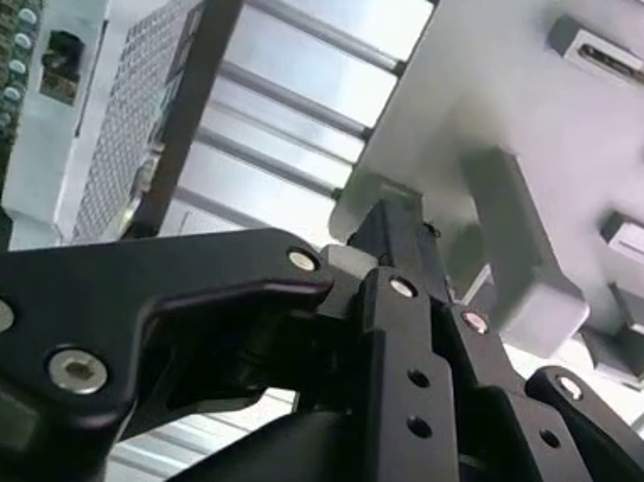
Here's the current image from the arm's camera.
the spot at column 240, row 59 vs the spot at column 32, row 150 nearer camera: spot at column 32, row 150
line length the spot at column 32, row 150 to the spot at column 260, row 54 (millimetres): 174
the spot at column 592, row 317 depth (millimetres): 406
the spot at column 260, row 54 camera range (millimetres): 349
